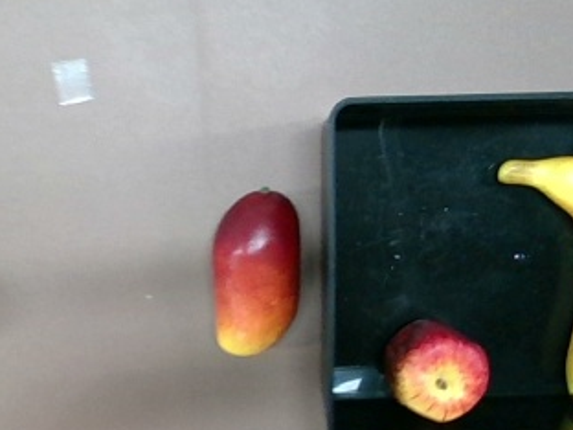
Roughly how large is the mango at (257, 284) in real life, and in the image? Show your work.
Actual size ≈ 11.5 cm
Endpoints: (257, 192), (257, 353)
Size in the image = 353 − 192 = 161 px
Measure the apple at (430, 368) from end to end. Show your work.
Actual size ≈ 7.6 cm
Endpoints: (387, 344), (483, 399)
Size in the image = √((483 − 387)² + (399 − 344)²) = 111 px
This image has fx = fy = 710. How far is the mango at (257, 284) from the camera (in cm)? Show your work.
Distance = focal length × actual size / size in the image = 710 × 11.5 / 161 = 50.7 cm
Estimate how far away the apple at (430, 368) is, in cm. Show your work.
Distance = focal length × actual size / size in the image = 710 × 7.6 / 111 = 48.6 cm
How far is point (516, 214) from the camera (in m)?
0.53
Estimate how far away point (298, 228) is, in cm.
50.4
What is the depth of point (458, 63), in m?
0.51
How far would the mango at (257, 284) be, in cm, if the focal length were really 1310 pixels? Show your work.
Distance = focal length × actual size / size in the image = 1310 × 11.5 / 161 = 93.6 cm
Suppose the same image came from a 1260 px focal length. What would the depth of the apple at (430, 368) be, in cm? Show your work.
Distance = focal length × actual size / size in the image = 1260 × 7.6 / 111 = 86.3 cm
